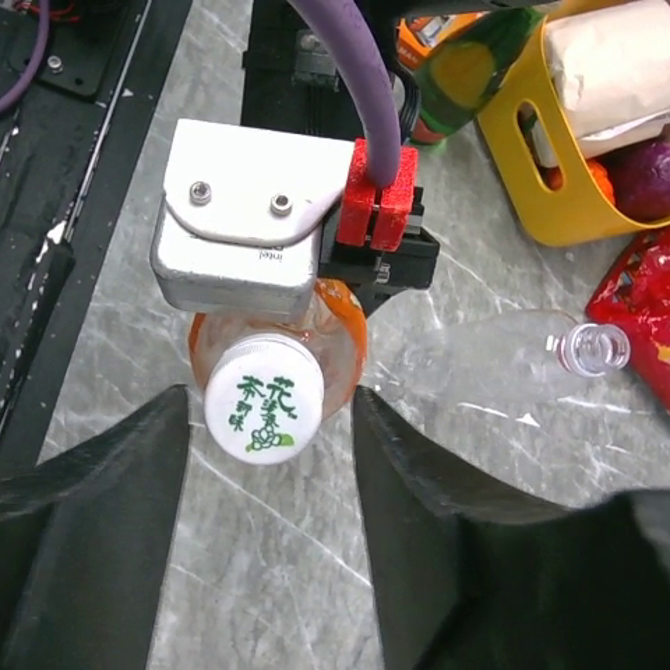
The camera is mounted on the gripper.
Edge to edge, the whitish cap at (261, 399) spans 1.2 in.
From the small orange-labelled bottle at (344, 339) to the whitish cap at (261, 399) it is 1.9 in.
